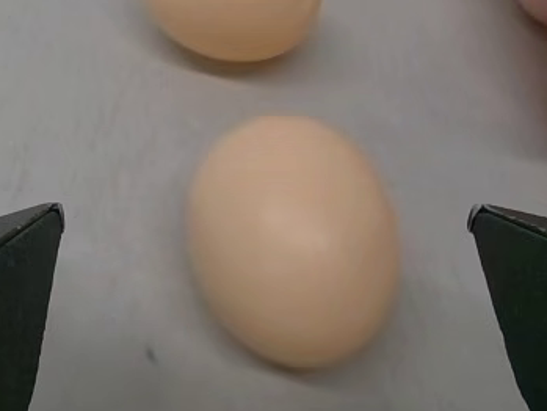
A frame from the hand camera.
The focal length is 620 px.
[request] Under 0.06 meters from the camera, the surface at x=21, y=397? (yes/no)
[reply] No.
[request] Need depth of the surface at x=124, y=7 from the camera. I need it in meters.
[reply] Roughly 0.176 meters.
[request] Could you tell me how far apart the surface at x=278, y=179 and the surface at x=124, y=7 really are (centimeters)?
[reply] The distance is about 9.6 centimeters.
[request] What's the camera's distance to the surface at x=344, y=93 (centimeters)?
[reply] Roughly 17.0 centimeters.
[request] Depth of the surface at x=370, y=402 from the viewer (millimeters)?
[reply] 124 millimeters.
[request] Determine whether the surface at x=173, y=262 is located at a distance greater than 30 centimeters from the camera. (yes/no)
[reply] No.
